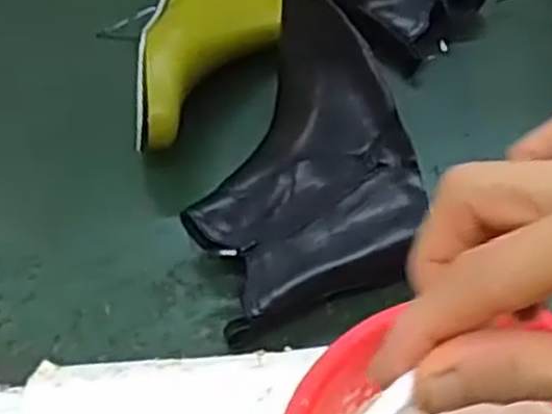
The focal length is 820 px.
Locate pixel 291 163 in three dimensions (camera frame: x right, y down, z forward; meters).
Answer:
(0.012, -0.031, 0.595)

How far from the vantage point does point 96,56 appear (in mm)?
745

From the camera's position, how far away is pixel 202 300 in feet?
1.91

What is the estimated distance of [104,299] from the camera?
0.59 meters

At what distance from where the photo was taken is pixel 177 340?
56.6 cm

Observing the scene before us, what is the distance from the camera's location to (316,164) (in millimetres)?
589

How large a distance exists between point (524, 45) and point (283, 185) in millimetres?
290

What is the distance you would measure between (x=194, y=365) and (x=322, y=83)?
22.8 centimetres

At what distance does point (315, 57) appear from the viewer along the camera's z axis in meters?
0.61

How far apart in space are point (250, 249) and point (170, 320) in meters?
0.07

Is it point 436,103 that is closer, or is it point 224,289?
point 224,289

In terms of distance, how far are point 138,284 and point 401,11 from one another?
0.32m

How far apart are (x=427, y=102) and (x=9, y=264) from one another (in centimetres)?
35.3

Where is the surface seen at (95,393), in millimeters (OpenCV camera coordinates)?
(-105, 111, 506)

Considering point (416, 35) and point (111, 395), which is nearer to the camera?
point (111, 395)

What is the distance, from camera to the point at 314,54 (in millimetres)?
613

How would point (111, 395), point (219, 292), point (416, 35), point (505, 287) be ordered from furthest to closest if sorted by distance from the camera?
1. point (416, 35)
2. point (219, 292)
3. point (111, 395)
4. point (505, 287)

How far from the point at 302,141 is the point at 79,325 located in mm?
199

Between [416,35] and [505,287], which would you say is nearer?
[505,287]

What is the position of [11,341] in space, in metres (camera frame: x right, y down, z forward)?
(-0.174, 0.091, 0.582)

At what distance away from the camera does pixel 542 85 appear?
687 millimetres

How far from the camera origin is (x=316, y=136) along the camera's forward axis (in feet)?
1.97

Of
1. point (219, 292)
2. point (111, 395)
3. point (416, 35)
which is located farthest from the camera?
point (416, 35)
